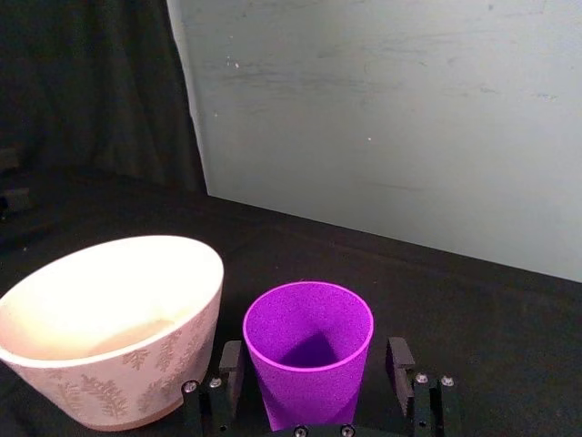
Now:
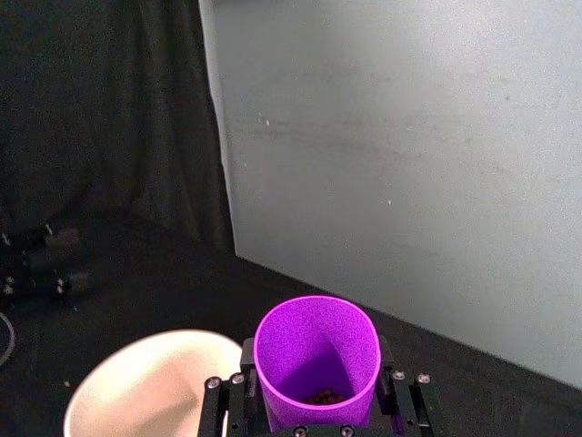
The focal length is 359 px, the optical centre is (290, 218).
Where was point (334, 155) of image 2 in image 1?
[309, 94]
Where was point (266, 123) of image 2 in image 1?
[236, 65]
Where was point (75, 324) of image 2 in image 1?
[19, 262]
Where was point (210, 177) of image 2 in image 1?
[179, 131]
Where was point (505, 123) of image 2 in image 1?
[489, 36]
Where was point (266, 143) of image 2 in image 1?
[237, 89]
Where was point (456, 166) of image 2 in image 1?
[438, 91]
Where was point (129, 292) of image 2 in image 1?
[85, 231]
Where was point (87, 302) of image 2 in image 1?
[36, 242]
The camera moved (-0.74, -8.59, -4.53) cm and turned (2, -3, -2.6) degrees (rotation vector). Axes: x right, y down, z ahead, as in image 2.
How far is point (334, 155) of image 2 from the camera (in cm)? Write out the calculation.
Same point in image 1: (309, 94)
Lens distortion: small
Without the rotation = (309, 94) rotated by (-2, 3, 2.6) degrees = (333, 109)
Shift in y = 109 − 155 = -46 px
Pixels from centre = 109 − 218 = -109 px
Depth = (focal length × move down − pixels from centre × move ahead) / shift = (359 × (-8.59) − (-109) × (-4.53)) / (-46) = (-3083.81 − 493.77) / (-46) = -3577.58 / (-46) = 77.8 cm
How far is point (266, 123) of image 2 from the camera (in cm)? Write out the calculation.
Same point in image 1: (236, 65)
Lens distortion: small
Without the rotation = (236, 65) rotated by (-2, 3, 2.6) degrees = (262, 79)
Shift in y = 79 − 123 = -44 px
Pixels from centre = 79 − 218 = -139 px
Depth = (focal length × move down − pixels from centre × move ahead) / shift = (359 × (-8.59) − (-139) × (-4.53)) / (-44) = (-3083.81 − 629.67) / (-44) = -3713.48 / (-44) = 84.4 cm
